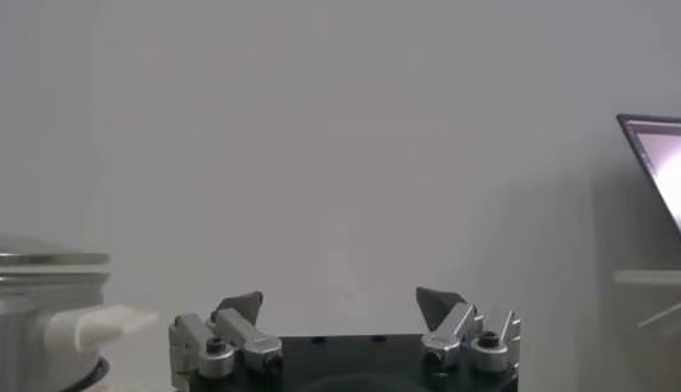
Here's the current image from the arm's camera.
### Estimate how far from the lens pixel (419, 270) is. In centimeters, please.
64.7 centimeters

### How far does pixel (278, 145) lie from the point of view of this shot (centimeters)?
66.1 centimeters

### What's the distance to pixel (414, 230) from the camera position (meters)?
0.656 meters

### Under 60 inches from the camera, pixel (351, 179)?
yes

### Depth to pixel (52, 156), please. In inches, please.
24.9 inches

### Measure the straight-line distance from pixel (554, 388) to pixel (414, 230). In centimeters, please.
32.3 centimeters

